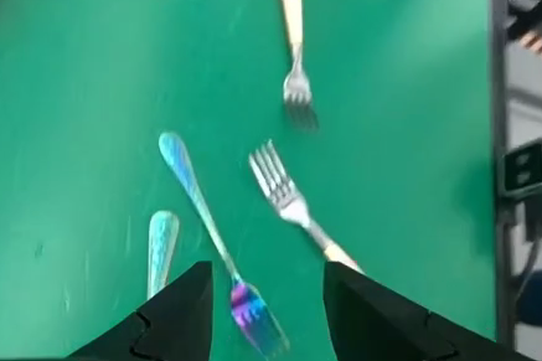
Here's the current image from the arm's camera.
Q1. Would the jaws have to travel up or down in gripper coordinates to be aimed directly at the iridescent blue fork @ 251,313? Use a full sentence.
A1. In the gripper frame, the vertical direction toward the iridescent blue fork @ 251,313 is down.

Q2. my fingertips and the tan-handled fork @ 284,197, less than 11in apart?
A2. yes

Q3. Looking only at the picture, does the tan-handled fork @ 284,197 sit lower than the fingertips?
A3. No.

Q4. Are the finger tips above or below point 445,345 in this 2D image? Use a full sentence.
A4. In the 2D image, the finger tips are above point 445,345.

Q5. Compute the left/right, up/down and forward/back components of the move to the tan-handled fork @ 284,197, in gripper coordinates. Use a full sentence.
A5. Measured from the fingertips in the gripper's frame, the tan-handled fork @ 284,197 lies 1.2in to the right, 1.7in down and 8.0in forward.

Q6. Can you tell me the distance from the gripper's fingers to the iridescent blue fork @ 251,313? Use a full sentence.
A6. The iridescent blue fork @ 251,313 sits 7.0in from the gripper's fingertips.

